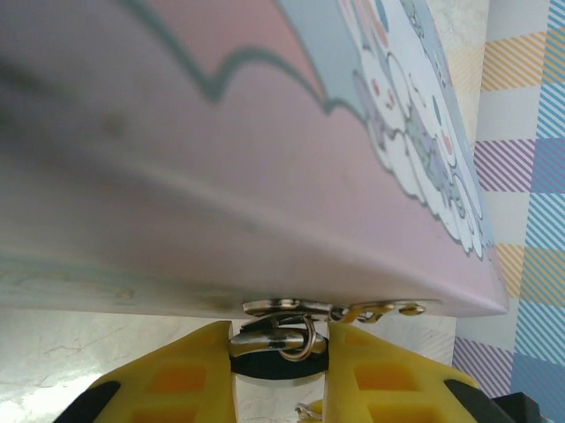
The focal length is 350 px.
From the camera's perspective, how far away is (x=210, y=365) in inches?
2.70

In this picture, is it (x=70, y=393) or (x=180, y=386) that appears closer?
(x=180, y=386)

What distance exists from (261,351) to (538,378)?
67.1cm

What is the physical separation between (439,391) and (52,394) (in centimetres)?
11.9

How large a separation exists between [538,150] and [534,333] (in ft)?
0.969

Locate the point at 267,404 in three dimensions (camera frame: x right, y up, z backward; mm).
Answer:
(-6, -111, -199)

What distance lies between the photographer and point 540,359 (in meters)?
0.543

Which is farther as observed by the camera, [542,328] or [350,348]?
[542,328]

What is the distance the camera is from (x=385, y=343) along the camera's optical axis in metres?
0.078

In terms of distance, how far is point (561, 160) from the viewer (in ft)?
1.759

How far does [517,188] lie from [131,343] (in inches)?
25.09

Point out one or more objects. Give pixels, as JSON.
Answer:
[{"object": "pale blue tin", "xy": [265, 176]}]

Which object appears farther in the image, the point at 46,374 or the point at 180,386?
the point at 46,374

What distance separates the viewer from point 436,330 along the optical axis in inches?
18.45

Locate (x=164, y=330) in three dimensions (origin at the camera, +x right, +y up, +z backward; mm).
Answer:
(-47, -49, -144)

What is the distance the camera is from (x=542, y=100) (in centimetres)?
55.4

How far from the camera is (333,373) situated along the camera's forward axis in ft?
0.217

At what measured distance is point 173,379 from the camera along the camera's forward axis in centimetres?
6.8
